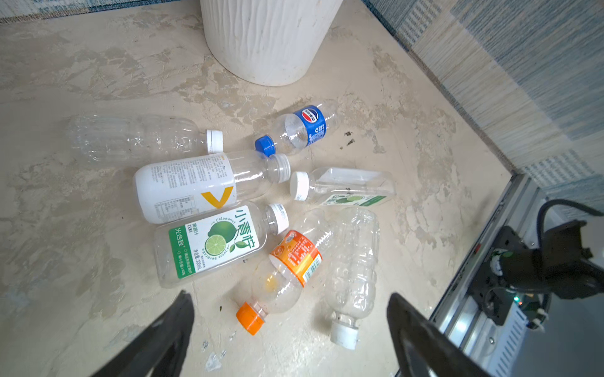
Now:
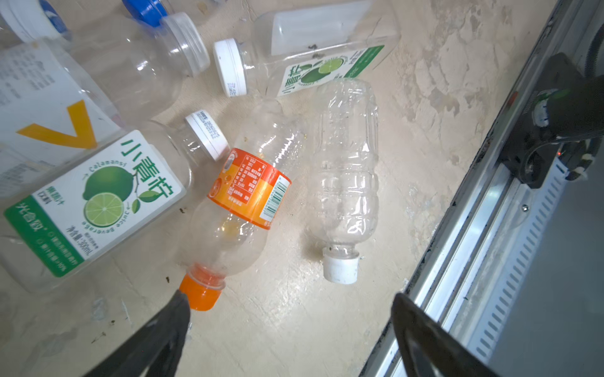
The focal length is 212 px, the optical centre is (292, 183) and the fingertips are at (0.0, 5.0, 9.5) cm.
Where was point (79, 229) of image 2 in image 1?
[199, 252]
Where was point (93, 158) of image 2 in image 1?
[220, 214]
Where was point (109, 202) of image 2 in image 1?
[219, 241]
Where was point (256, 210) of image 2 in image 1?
[301, 271]
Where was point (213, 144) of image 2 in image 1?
[281, 224]
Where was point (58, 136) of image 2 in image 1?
[213, 199]
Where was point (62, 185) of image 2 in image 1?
[200, 224]
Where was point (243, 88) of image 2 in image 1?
[305, 197]
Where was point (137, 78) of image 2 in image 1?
[255, 179]
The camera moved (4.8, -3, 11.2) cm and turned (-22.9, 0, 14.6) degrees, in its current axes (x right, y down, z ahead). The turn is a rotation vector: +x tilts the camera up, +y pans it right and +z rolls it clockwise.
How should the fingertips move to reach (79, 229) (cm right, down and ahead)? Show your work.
Same point in image 1: (199, 252)
Lens distortion: small
Without the rotation = (199, 252) rotated by (22.9, 0, -14.6) degrees = (214, 185)
Parallax in x = 214 - 79 = 135 px
Pixels from centre = 214 - 292 = -78 px
Depth = (focal length × move right - pixels from centre × move ahead) / parallax = (212 × 4.8 - (-78) × 11.2) / 135 = (1017.6 - (-873.6)) / 135 = 1891.2 / 135 = 14.0 cm
Right of the camera = (x - centre x) × depth / focal length = (79 - 292) × 14.0 / 212 = -14.1 cm
Down from the camera = (y - centre y) × depth / focal length = (229 - 183) × 14.0 / 212 = 3.0 cm
Offset = (right, down, depth) - fingertips = (-14.1, 3.0, 14.0) - (0.0, 5.0, 9.5) = (-14.1, -2.0, 4.5) cm
Is that point where the fingertips would close? no
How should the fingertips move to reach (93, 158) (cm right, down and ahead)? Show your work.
Same point in image 1: (220, 214)
Lens distortion: small
Without the rotation = (220, 214) rotated by (22.9, 0, -14.6) degrees = (219, 146)
Parallax in x = 219 - 93 = 126 px
Pixels from centre = 219 - 292 = -73 px
Depth = (focal length × move right - pixels from centre × move ahead) / parallax = (212 × 4.8 - (-73) × 11.2) / 126 = (1017.6 - (-817.6)) / 126 = 1835.2 / 126 = 14.6 cm
Right of the camera ≈ -13.8 cm
Down from the camera ≈ -1.6 cm
Offset = (right, down, depth) - fingertips = (-13.8, -1.6, 14.6) - (0.0, 5.0, 9.5) = (-13.8, -6.6, 5.1) cm
Is that point where the fingertips would close? no
